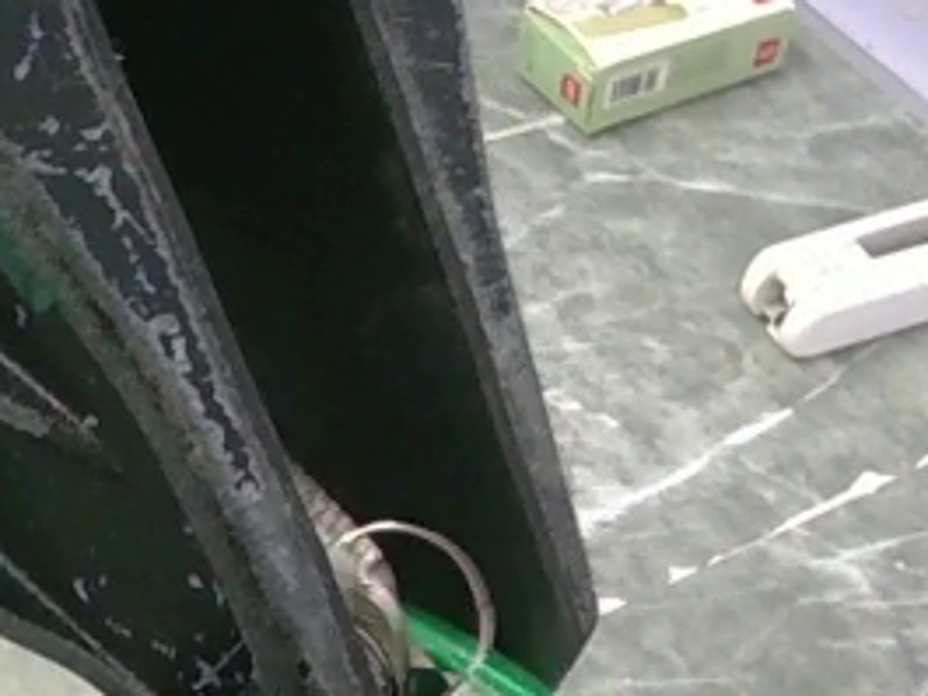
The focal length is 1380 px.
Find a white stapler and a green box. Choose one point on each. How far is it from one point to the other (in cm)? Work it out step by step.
White stapler: pixel (905, 267), depth ~ 51.1 cm
Green box: pixel (632, 43), depth ~ 57.5 cm
Offset across the image ~ 13.8 cm
Depth offset = 57.5 - 51.1 = 6.4 cm
Total distance = sqrt(offset across the image**2 + depth offset**2) = sqrt(13.8**2 + 6.4**2) = 15.2 cm
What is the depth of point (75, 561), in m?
0.12
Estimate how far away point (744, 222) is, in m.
0.56
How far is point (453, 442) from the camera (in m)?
0.12
